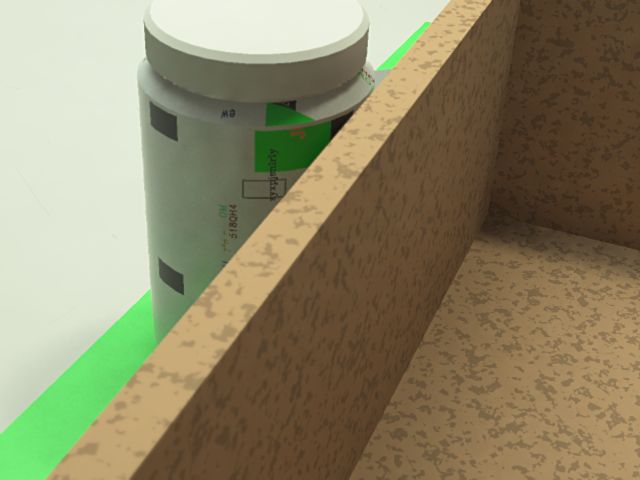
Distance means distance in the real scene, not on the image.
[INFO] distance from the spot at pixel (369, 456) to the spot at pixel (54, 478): 181 mm
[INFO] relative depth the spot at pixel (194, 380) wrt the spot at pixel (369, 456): -146 mm
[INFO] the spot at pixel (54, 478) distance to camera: 176 mm
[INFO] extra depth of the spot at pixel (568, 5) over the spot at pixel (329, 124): 96 mm
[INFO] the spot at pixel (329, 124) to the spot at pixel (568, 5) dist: 144 mm
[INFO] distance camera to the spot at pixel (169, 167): 320 mm
